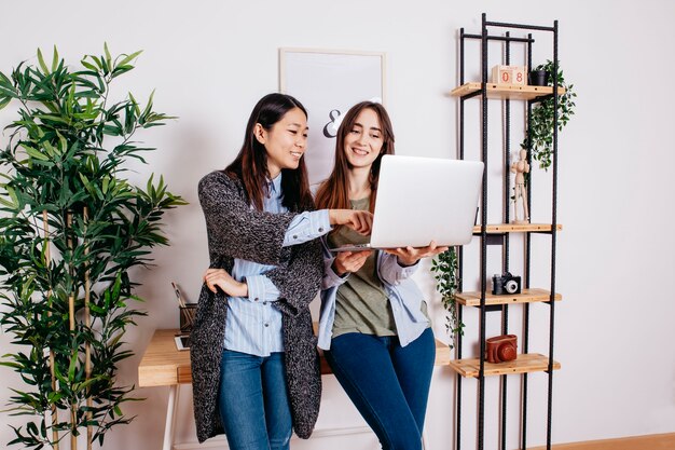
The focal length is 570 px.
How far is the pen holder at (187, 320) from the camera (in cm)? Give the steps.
Opposite edges: (187, 303), (187, 333)
Physical size ≈ 11.1 cm
Size in the image = 333 - 303 = 30 px
Distance from the camera = focal length × physical size / size in the image = 570 × 11.1 / 30 = 210.9 cm
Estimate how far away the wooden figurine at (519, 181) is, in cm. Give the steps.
Opposite edges: (521, 148), (521, 223)
Physical size ≈ 31.6 cm
Size in the image = 223 - 148 = 75 px
Distance from the camera = focal length × physical size / size in the image = 570 × 31.6 / 75 = 240.2 cm
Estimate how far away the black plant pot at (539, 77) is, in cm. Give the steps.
Opposite edges: (528, 77), (548, 77)
Physical size ≈ 8.3 cm
Size in the image = 548 - 528 = 20 px
Distance from the camera = focal length × physical size / size in the image = 570 × 8.3 / 20 = 236.6 cm
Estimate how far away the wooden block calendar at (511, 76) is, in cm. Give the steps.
Opposite edges: (490, 74), (527, 77)
Physical size ≈ 15.1 cm
Size in the image = √((527 - 490)² + (77 - 74)²) = 37 px
Distance from the camera = focal length × physical size / size in the image = 570 × 15.1 / 37 = 232.6 cm
